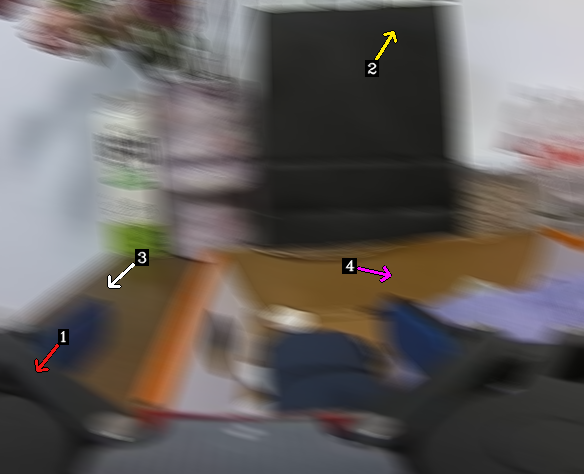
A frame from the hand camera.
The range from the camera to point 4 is 39 cm.
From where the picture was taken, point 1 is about 7 cm away.
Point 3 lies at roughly 48 cm from the camera.
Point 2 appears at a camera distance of 49 cm.
